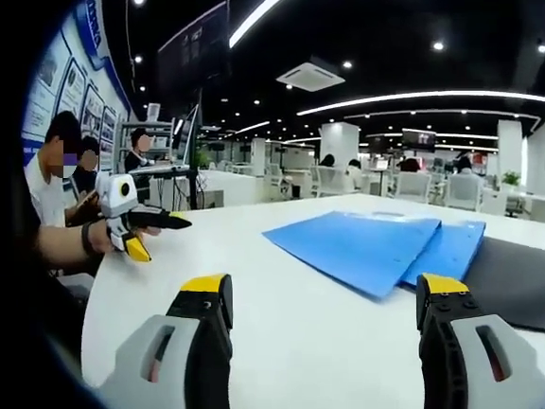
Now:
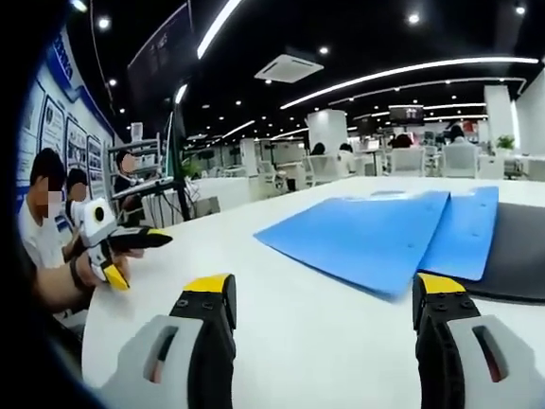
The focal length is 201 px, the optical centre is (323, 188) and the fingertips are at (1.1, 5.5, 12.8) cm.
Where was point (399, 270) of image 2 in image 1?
[386, 279]
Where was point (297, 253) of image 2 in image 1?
[301, 254]
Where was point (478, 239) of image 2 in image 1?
[456, 263]
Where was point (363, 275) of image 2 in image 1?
[357, 279]
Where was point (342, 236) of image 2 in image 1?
[342, 245]
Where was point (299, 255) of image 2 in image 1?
[302, 255]
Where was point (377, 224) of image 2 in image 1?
[372, 240]
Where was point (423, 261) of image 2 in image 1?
[406, 275]
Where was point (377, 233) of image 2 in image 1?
[371, 247]
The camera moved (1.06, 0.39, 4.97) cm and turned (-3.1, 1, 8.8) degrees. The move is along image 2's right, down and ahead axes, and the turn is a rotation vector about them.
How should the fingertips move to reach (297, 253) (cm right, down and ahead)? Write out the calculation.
Match in image 1: (301, 254)
Lens distortion: small
With the camera's turn undone = (301, 254) rotated by (3.1, -1, -8.8) degrees = (307, 245)
Disparity in x = 307 - 297 = 10 px
Pixels from centre = 307 - 323 = -16 px
Depth = (focal length · move right - pixels from centre · move ahead) / disparity = (201 · 1.06 - (-16) · 4.97) / 10 = (213.06 - (-79.52)) / 10 = 292.58 / 10 = 29.3 cm
Right of the camera ≈ -3.9 cm
Down from the camera ≈ 9.8 cm
Offset = (right, down, depth) - fingertips = (-3.9, 9.8, 29.3) - (1.1, 5.5, 12.8) = (-5.0, 4.3, 16.5) cm
Between the fingers? no
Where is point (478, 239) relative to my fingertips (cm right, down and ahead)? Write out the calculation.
Match in image 1: (456, 263)
Lens distortion: too large to triangulate
Depth by eye ≈ 19.9 cm
Right of the camera ≈ 20.2 cm
Down from the camera ≈ 6.6 cm
Offset = (right, down, depth) - fingertips = (20.2, 6.6, 19.9) - (1.1, 5.5, 12.8) = (19.1, 1.1, 7.1) cm
Between the fingers? no
